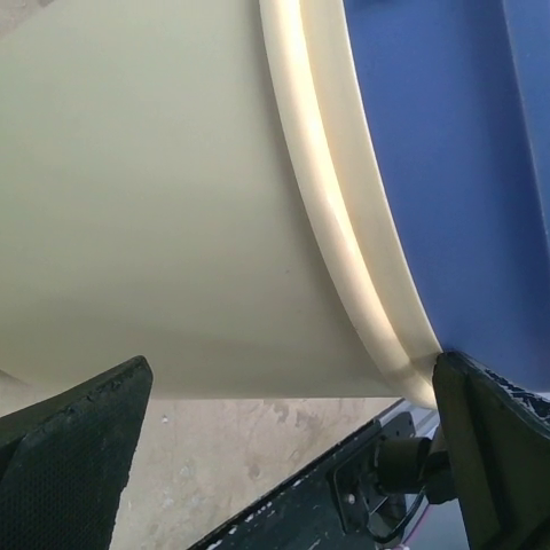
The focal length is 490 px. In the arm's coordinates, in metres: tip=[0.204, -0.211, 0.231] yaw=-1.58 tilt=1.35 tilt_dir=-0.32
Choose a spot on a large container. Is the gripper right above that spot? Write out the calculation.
Large container: pixel (202, 203)
Going straight down, the gripper lands at: (300, 362)
Offset right in the picture ≈ -0.039 m
Offset up in the picture ≈ 0.037 m
Picture right, in the arm's axes = (cos(yaw), sin(yaw)) = (cos(-1.58), sin(-1.58)) = (-0.009, -1.000)
Picture up, in the arm's axes = (-sin(yaw), cos(yaw)) = (1.000, -0.009)
Move = offset right × picture right + offset up × picture up = -0.039 × (-0.009, -1.000) + 0.037 × (1.000, -0.009) = (0.037, 0.039) m
New position = tip + move = (0.204, -0.211) + (0.037, 0.039) = (0.241, -0.172) m
Distance to move = √(0.037² + 0.039²) = 0.054 m
Lined up (within 0.02 m)? 0.054 ≥ 0.02, so no
